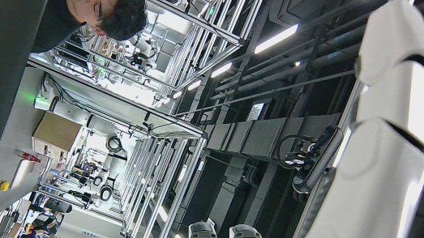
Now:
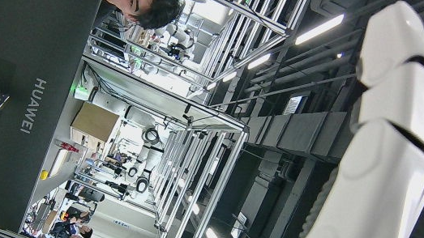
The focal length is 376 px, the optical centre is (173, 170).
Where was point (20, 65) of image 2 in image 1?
out of view
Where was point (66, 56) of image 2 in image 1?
[9, 66]
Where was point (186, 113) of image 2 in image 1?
[145, 121]
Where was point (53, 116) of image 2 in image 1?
out of view
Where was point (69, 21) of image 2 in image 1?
[12, 33]
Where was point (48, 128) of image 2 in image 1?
out of view
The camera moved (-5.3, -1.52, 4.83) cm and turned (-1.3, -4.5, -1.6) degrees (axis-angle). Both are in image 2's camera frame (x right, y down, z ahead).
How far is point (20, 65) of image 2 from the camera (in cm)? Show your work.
In image 1: out of view, so can't triangulate
Depth by eye ≈ 68.3 cm
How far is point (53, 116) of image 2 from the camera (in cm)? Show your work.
In image 1: out of view, so can't triangulate
Depth by eye ≈ 70.6 cm
